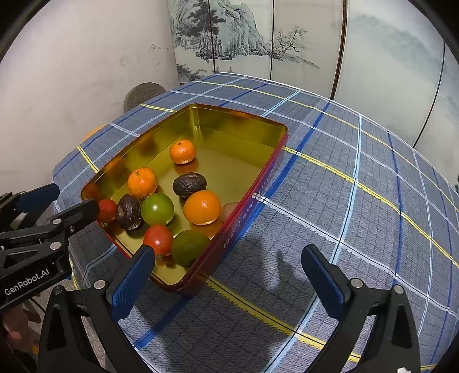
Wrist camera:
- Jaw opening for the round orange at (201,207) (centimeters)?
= 3.8
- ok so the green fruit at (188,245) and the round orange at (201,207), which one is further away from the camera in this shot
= round orange
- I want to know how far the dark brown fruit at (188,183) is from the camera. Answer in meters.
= 0.189
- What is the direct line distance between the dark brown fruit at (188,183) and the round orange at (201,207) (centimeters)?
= 3.8
